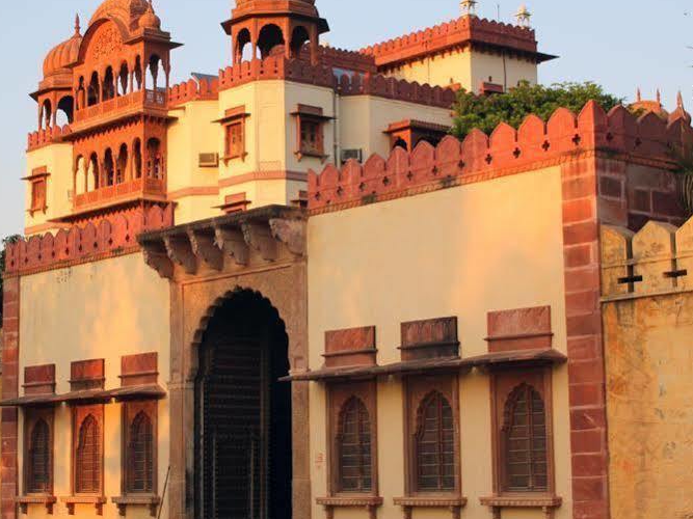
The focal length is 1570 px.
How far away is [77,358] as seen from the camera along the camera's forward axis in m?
23.5

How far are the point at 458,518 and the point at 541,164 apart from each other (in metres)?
3.99

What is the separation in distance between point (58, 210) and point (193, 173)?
8.11m

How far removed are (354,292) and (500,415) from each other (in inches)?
112

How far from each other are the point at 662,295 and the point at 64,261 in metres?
11.5

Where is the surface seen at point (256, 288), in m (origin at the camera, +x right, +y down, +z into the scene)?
(-1.18, 0.37, 20.42)

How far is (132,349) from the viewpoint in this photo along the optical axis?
22.4 meters

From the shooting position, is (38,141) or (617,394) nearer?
(617,394)

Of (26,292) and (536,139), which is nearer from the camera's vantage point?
(536,139)

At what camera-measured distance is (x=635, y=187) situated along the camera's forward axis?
16484 mm

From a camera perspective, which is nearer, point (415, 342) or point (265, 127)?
point (415, 342)

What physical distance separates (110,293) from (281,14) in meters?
25.6

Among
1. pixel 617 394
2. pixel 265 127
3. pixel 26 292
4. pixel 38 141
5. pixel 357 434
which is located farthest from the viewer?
pixel 38 141

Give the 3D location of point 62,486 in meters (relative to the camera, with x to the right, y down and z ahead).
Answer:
(-4.25, 3.40, 23.54)

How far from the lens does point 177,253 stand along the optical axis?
21.3 m

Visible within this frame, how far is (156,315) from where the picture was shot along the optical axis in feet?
72.4

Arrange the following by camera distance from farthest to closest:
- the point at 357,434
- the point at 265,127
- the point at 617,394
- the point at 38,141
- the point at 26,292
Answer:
the point at 38,141
the point at 265,127
the point at 26,292
the point at 357,434
the point at 617,394

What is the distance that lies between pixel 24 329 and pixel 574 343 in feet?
38.1

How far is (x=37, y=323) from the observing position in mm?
24617

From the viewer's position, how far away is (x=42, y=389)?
79.4 ft

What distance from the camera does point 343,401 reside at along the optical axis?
19.0 metres

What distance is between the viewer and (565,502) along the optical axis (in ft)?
52.6

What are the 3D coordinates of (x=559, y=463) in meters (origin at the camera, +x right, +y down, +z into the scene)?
(2.18, 2.09, 16.15)
